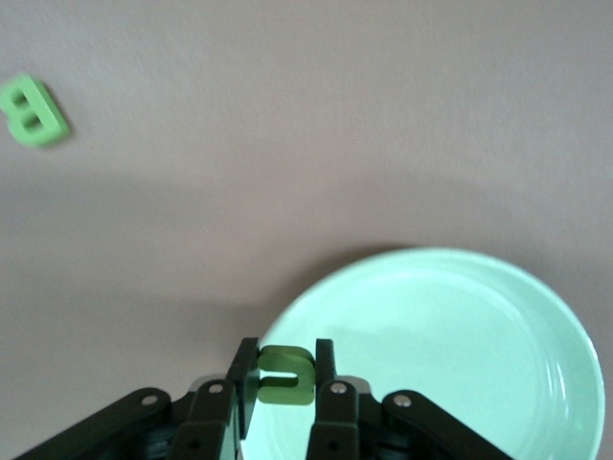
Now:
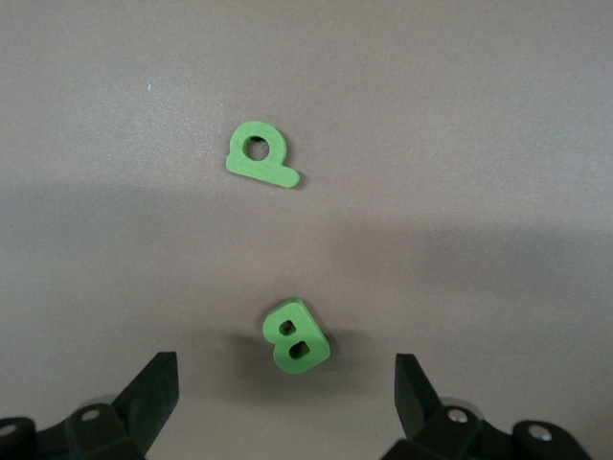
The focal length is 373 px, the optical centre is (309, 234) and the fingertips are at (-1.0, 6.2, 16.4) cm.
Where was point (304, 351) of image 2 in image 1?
[38, 127]
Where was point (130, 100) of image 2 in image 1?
out of view
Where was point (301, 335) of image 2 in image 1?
[33, 110]
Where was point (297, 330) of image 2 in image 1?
[31, 105]
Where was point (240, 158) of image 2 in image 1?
out of view
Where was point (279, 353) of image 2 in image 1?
[13, 123]
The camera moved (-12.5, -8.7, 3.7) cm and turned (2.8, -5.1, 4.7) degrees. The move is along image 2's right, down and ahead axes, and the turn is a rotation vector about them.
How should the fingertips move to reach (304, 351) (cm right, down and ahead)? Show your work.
Match in image 1: (38, 127)
Lens distortion: small
With the camera's turn undone = (38, 127) rotated by (-2.8, 5.1, -4.7) degrees = (82, 172)
Parallax in x = 82 − 304 = -222 px
Pixels from centre = 82 − 309 = -227 px
Depth = (focal length × move right − pixels from centre × move ahead) ÷ parallax = (373 × (-12.5) − (-227) × 3.7) ÷ (-222) = (-4662.5 − (-839.9)) ÷ (-222) = -3822.6 ÷ (-222) = 17.2 cm
Right of the camera = (x − centre x) × depth ÷ focal length = (304 − 309) × 17.2 ÷ 373 = -0.2 cm
Down from the camera = (y − centre y) × depth ÷ focal length = (351 − 234) × 17.2 ÷ 373 = 5.4 cm
Offset = (right, down, depth) − fingertips = (-0.2, 5.4, 17.2) − (-1.0, 6.2, 16.4) = (0.8, -0.8, 0.8) cm
Between the fingers? maybe
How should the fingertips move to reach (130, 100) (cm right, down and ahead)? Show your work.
Match in image 1: out of view, so can't triangulate
Estimated depth ≈ 16.8 cm
Right of the camera ≈ -8.2 cm
Down from the camera ≈ -6.1 cm
Offset = (right, down, depth) − fingertips = (-8.2, -6.1, 16.8) − (-1.0, 6.2, 16.4) = (-7.2, -12.3, 0.4) cm
Between the fingers? no
